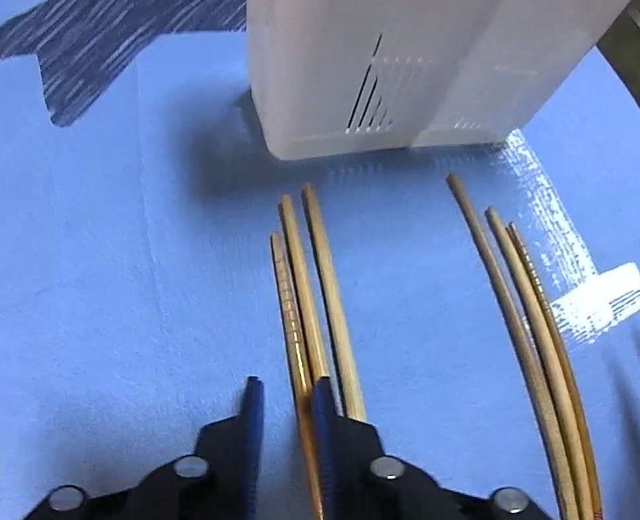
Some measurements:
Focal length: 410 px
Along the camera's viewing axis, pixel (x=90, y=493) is 108 mm out.
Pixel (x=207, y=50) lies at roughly 192 mm from the camera.
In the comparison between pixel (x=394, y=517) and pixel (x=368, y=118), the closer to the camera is pixel (x=394, y=517).
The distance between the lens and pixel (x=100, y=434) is 118 mm.
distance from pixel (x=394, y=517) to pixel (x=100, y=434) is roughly 107 mm
